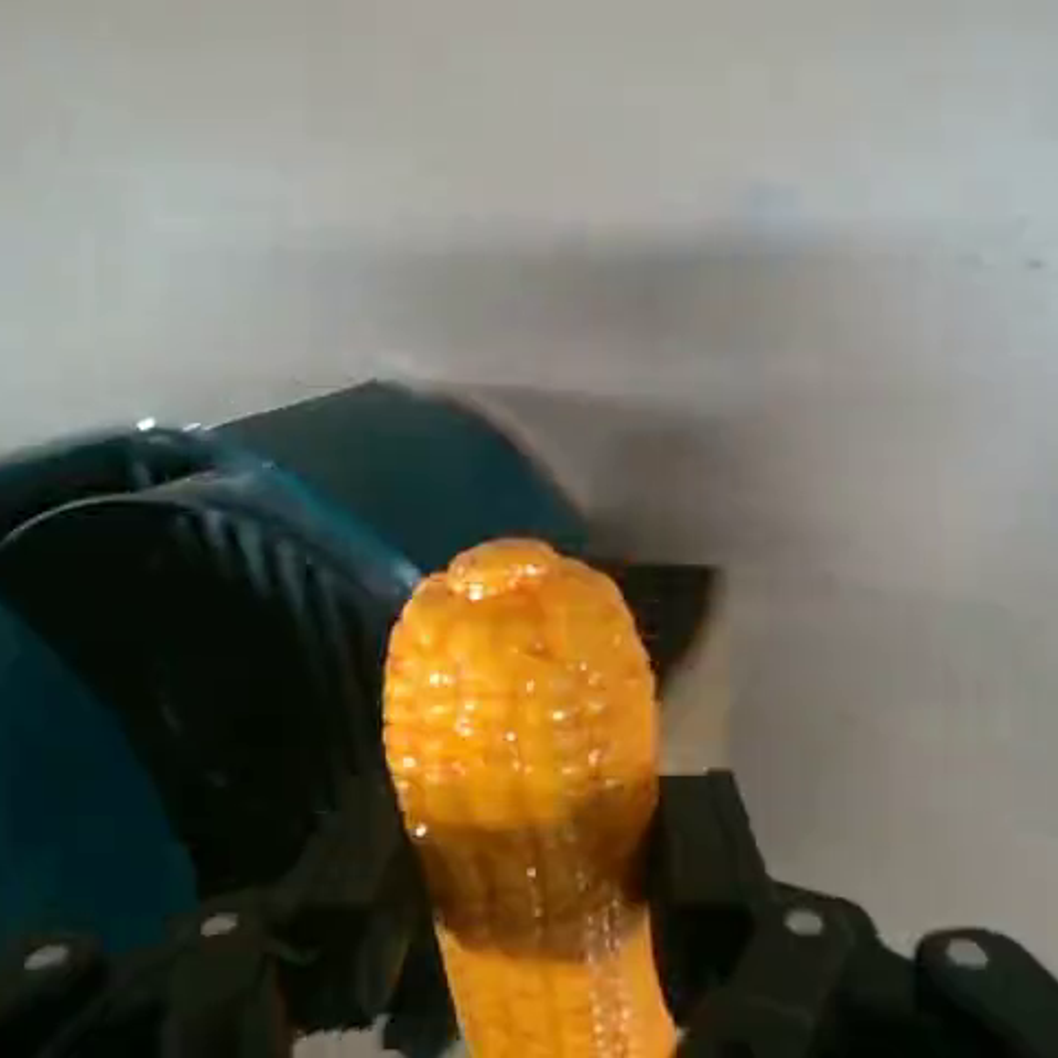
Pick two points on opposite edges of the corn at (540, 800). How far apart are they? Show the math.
Real size ≈ 3.7 cm
Edges: (401, 809), (656, 794)
Size in pixels = √((656 − 401)² + (809 − 794)²) = 255 px
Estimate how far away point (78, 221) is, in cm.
34.6
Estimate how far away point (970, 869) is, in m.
0.334
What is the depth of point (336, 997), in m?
0.103
